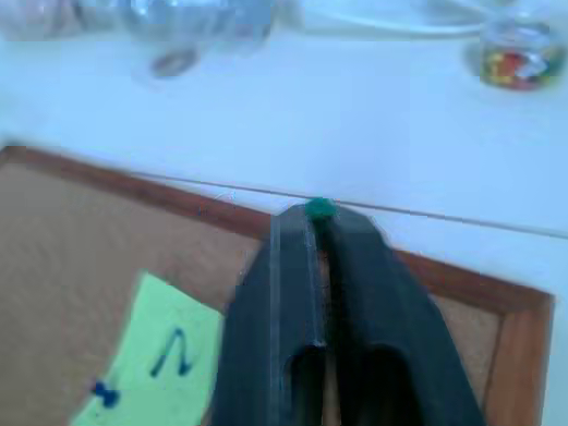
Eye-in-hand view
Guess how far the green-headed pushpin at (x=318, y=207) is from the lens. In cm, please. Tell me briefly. Along the camera's viewing axis, the green-headed pushpin at (x=318, y=207) is 9.6 cm out.
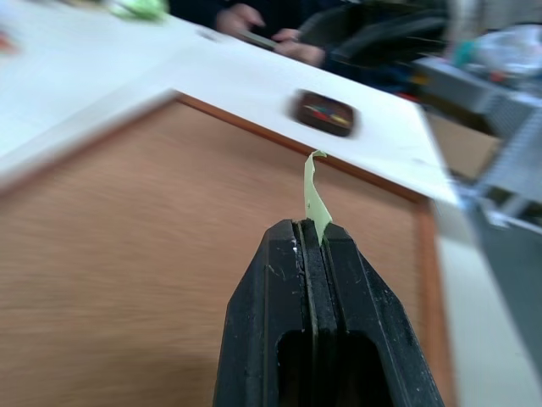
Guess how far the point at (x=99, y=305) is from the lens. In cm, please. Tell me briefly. Along the camera's viewing axis, the point at (x=99, y=305) is 16.5 cm out.
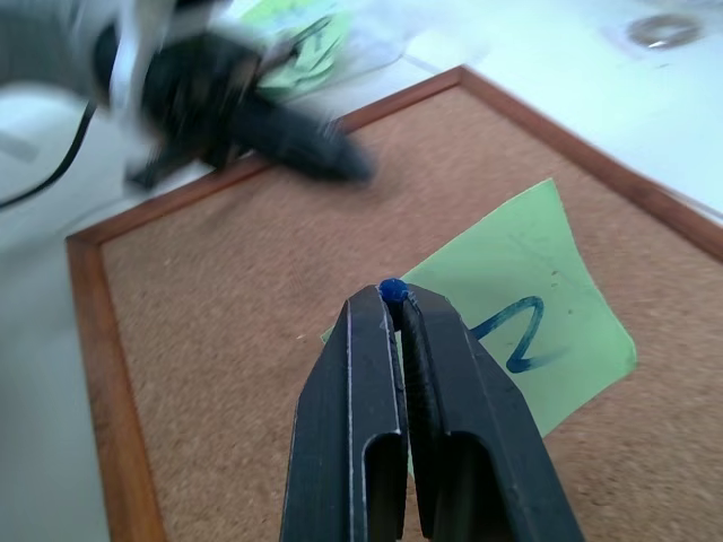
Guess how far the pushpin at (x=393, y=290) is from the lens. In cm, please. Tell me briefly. Along the camera's viewing axis, the pushpin at (x=393, y=290) is 9.2 cm out.
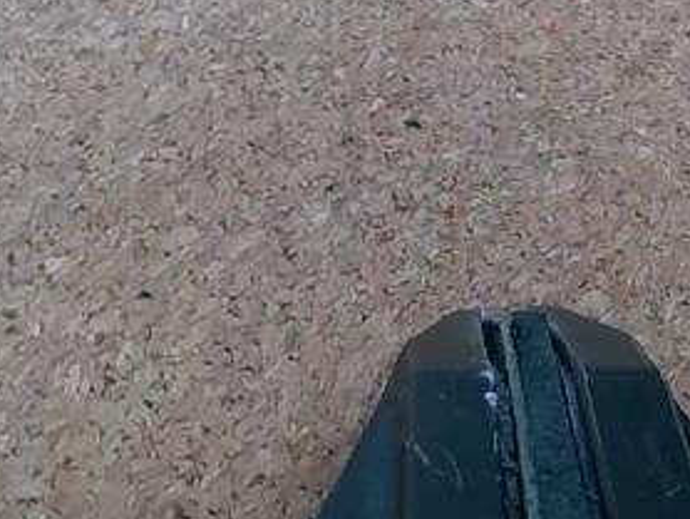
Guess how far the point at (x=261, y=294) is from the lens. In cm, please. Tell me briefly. Along the camera's viewing axis, the point at (x=261, y=294) is 11.5 cm out.
